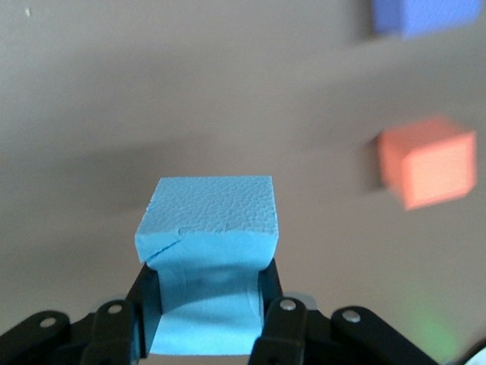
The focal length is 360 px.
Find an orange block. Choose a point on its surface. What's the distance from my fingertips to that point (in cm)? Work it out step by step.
Where the fingertips would meet: pixel (210, 275), depth ≈ 16.4 cm
Orange block: pixel (428, 155), depth ≈ 33.2 cm
Ahead = object depth - fingertip depth = 33.2 - 16.4 = 16.8 cm
Right of the fingertips ≈ 19.4 cm
Down from the fingertips ≈ -5.0 cm
Total distance = √(ahead² + right² + down²) = √(16.8² + 19.4² + (-5.0)²) = 26.1 cm
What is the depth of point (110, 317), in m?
0.110
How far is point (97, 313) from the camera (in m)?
0.113
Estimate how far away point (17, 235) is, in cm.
40.8
